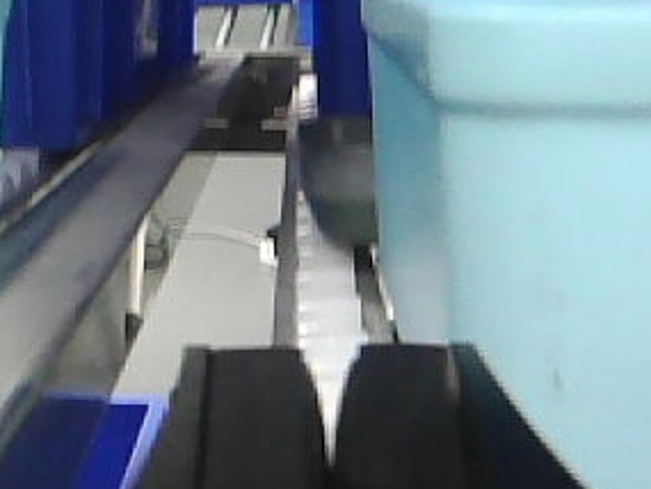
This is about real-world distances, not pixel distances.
* **range pixel x=314, y=362 to pixel x=627, y=387:** 14.7 cm
* **pixel x=620, y=391 depth (from camera):** 24.1 cm
* **pixel x=357, y=339 camera distance:** 39.3 cm
* **greater camera distance (pixel x=387, y=460, pixel x=627, y=387):** pixel x=627, y=387
* **front-most of pixel x=437, y=439, pixel x=314, y=362:** pixel x=437, y=439
* **pixel x=117, y=28 depth from viewpoint:** 68.2 cm
* **measured distance pixel x=117, y=28 to pixel x=437, y=439:** 61.4 cm
